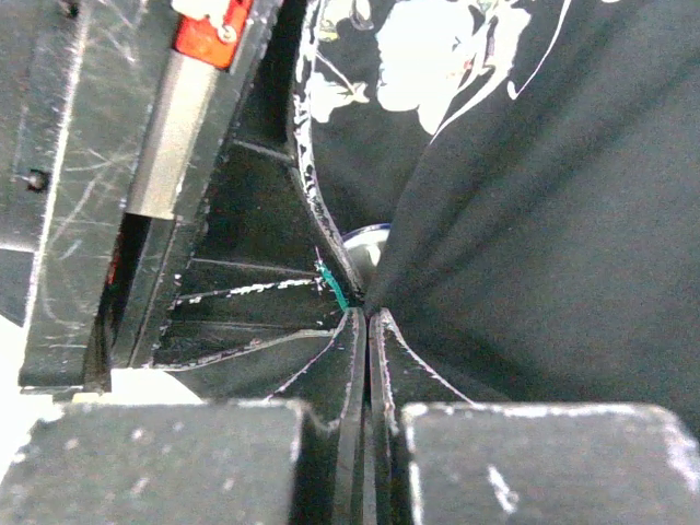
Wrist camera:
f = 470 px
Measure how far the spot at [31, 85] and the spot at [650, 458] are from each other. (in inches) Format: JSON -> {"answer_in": 3.6}
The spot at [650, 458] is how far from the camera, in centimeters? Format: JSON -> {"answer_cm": 3.1}
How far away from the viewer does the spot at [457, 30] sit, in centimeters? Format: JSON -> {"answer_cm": 18.8}
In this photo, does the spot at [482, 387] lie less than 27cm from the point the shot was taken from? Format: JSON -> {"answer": true}
